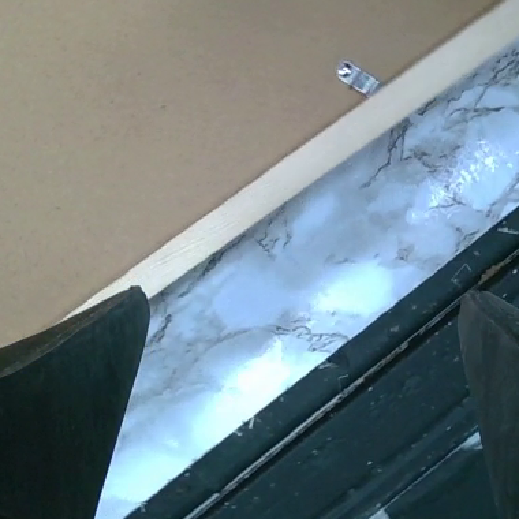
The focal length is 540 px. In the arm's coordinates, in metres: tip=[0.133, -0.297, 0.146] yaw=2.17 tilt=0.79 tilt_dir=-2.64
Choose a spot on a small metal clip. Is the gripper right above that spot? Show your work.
Small metal clip: at (350, 74)
Where the gripper would land: (293, 250)
Offset right in the picture ≈ 0.023 m
Offset up in the picture ≈ 0.080 m
Picture right, in the arm's axes = (cos(yaw), sin(yaw)) = (cos(2.17), sin(2.17)) = (-0.564, 0.826)
Picture up, in the arm's axes = (-sin(yaw), cos(yaw)) = (-0.826, -0.564)
Move = offset right × picture right + offset up × picture up = 0.023 × (-0.564, 0.826) + 0.080 × (-0.826, -0.564) = (-0.079, -0.026) m
Goal = tip + move = (0.133, -0.297) + (-0.079, -0.026) = (0.054, -0.323) m
Length of the move = √((-0.079)² + (-0.026)²) = 0.083 m
Lined up (within 0.02 m)? 0.083 ≥ 0.02, so no
